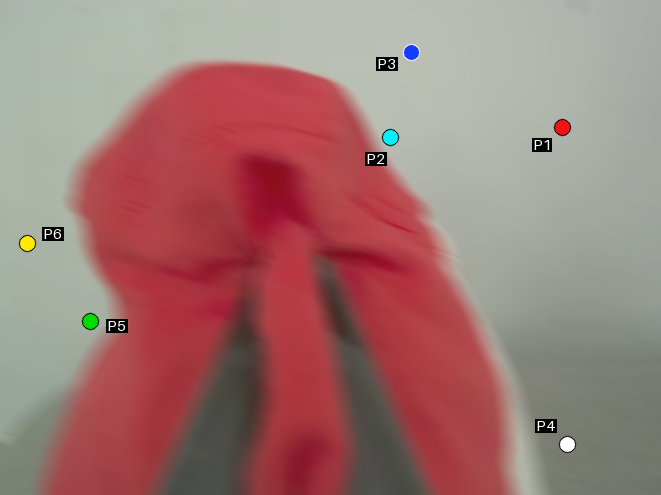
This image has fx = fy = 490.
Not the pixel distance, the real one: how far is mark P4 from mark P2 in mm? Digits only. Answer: 264
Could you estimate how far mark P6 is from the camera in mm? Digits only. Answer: 435
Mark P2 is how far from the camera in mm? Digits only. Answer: 406
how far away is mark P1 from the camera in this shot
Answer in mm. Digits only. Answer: 411
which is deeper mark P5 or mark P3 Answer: mark P5
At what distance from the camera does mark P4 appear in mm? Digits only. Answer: 348
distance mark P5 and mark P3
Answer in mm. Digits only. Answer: 401
